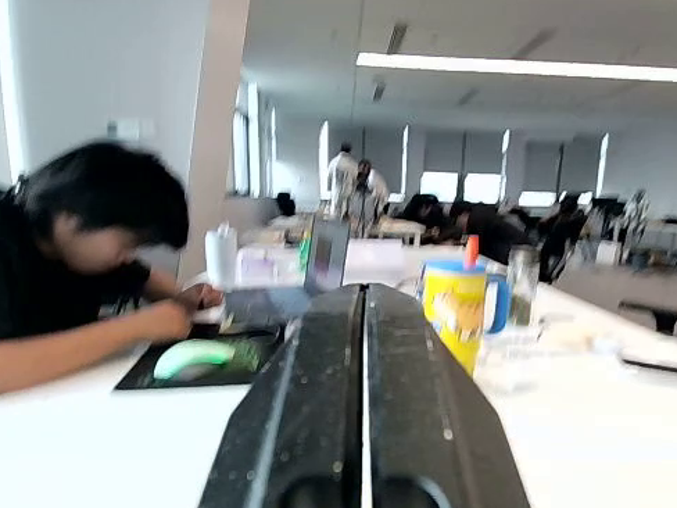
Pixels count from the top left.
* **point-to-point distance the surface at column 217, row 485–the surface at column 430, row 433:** 3 cm.
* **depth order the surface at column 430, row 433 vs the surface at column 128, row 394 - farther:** The surface at column 128, row 394.
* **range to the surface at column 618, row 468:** 45 cm.
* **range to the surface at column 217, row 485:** 5 cm.
